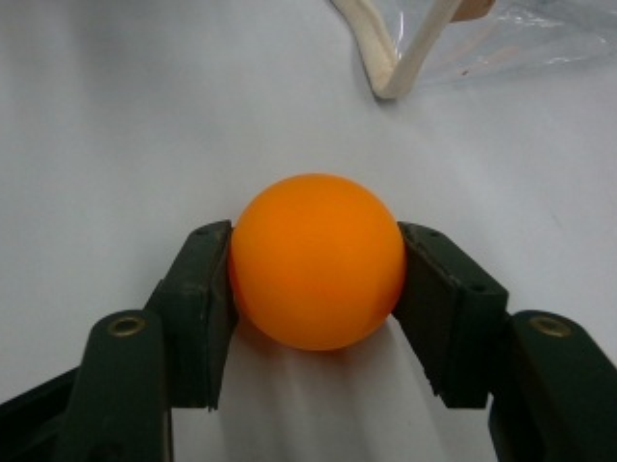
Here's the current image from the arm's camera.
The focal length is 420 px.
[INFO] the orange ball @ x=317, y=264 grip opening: 1.3 inches
